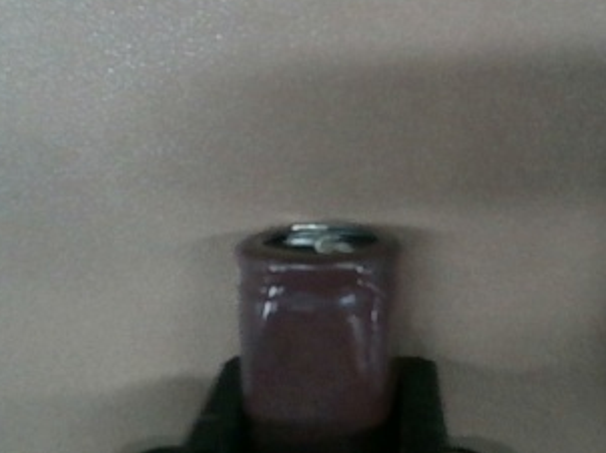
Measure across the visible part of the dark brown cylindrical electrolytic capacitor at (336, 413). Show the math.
Actual span ~ 2.4 cm
Edges: (247, 413), (388, 413)
Span in pixels = 388 - 247 = 141 px
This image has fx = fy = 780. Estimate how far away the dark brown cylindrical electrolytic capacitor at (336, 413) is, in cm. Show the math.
Depth = focal length * actual span / span in pixels = 780 * 2.4 / 141 = 13.3 cm
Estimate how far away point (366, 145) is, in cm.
15.4
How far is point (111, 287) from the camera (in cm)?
15.6
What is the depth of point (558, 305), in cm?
15.6
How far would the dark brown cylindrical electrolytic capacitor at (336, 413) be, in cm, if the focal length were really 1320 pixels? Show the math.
Depth = focal length * actual span / span in pixels = 1320 * 2.4 / 141 = 22.5 cm
